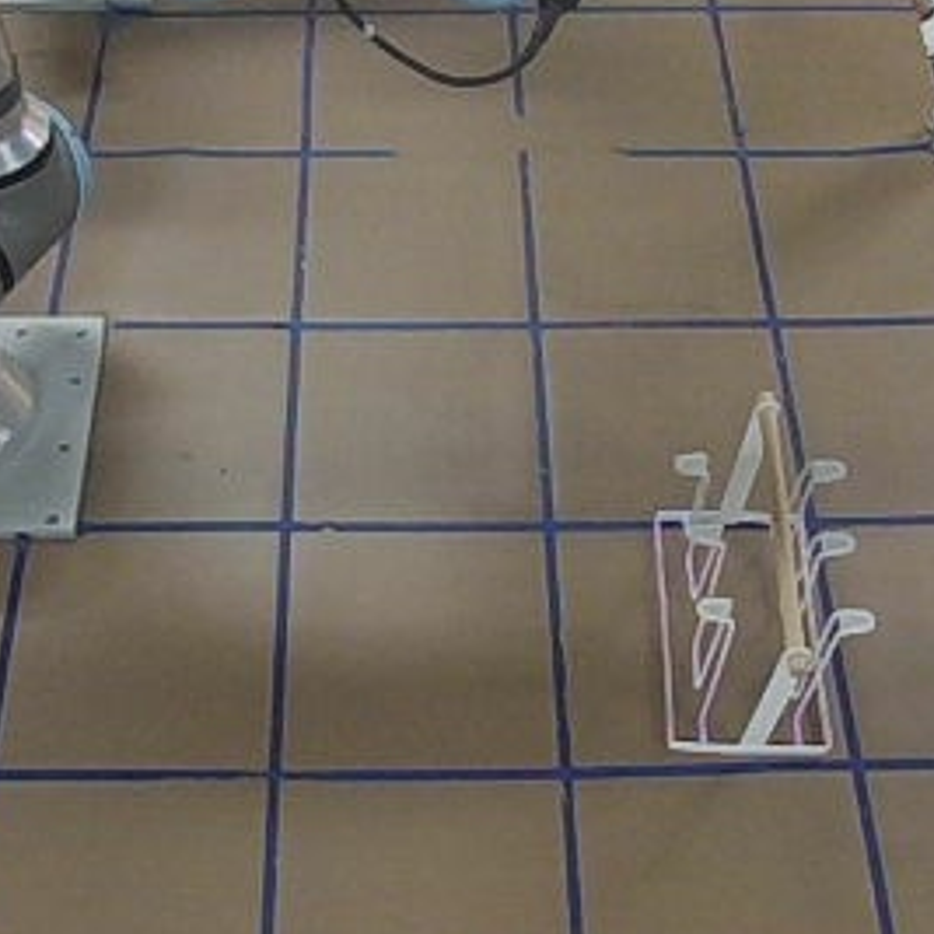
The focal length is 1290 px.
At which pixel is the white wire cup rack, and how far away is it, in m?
(750, 634), 1.118 m
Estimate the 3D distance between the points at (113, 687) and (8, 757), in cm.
10.3
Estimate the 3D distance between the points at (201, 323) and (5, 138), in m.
0.296
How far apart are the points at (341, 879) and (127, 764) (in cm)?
20.4
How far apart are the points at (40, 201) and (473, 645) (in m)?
0.531
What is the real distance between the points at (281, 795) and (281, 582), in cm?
20.1
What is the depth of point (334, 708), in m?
1.091
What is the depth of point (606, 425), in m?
1.236
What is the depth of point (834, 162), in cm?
140.4
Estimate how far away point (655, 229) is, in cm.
136.3
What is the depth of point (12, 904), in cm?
101.0
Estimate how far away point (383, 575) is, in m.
1.155
